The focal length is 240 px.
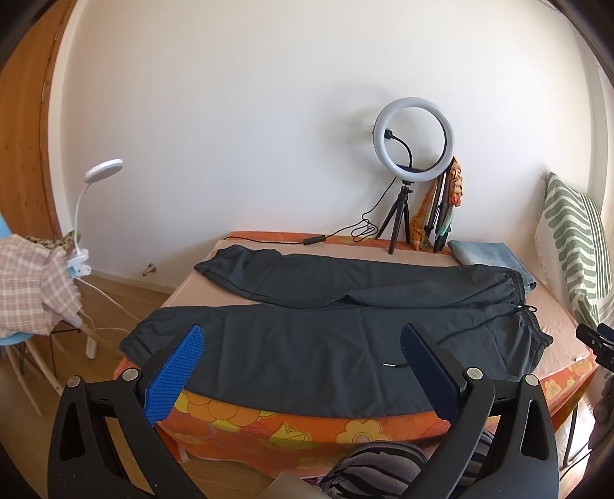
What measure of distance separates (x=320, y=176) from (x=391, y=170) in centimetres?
21.3

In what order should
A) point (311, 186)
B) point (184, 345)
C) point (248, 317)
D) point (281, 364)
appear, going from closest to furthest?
point (184, 345) < point (281, 364) < point (248, 317) < point (311, 186)

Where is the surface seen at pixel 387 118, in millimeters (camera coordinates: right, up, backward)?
(207, 337, -489)

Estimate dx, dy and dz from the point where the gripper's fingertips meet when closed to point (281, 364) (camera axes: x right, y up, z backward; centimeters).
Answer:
(-3.3, -12.5, -19.1)

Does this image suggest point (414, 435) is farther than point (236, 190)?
No

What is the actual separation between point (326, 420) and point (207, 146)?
2.554 ft

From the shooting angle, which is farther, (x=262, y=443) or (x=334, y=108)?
(x=334, y=108)

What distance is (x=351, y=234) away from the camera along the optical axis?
0.76m

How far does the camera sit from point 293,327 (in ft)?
1.28

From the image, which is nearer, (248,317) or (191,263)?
(248,317)

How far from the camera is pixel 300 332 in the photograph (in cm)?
38.4

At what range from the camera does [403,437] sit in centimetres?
21.2

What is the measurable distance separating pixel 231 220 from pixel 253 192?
0.428 feet

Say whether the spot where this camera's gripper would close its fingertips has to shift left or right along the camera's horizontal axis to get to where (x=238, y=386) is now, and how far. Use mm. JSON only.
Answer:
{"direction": "left", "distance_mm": 88}

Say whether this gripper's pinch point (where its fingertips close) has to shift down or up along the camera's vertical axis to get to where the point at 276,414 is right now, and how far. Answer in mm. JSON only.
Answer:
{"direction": "down", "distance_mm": 165}

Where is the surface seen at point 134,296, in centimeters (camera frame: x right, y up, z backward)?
(-81.7, -20.0, -92.9)

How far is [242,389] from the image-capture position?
27.7cm

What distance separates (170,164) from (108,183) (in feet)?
1.34

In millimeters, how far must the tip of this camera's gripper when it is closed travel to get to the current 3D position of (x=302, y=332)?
269

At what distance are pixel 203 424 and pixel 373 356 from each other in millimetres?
269

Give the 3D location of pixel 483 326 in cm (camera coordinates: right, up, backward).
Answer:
(35.9, -14.2, -35.9)

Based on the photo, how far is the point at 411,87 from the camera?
505mm

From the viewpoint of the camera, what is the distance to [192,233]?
0.83 m

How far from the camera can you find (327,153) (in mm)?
647

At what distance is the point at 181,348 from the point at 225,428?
0.766 ft

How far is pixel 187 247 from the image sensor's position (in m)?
0.86

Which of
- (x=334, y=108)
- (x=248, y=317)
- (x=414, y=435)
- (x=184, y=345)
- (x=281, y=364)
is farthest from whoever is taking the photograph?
(x=334, y=108)
